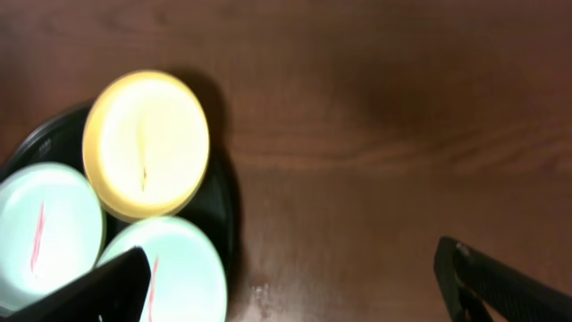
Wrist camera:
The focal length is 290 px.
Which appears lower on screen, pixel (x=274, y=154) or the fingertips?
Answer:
the fingertips
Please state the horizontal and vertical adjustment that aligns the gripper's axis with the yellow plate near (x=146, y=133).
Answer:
184 mm left and 57 mm down
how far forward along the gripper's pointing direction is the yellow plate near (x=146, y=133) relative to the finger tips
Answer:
290 mm
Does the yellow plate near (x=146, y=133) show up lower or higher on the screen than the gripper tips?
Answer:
higher
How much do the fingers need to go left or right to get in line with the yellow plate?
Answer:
184 mm left
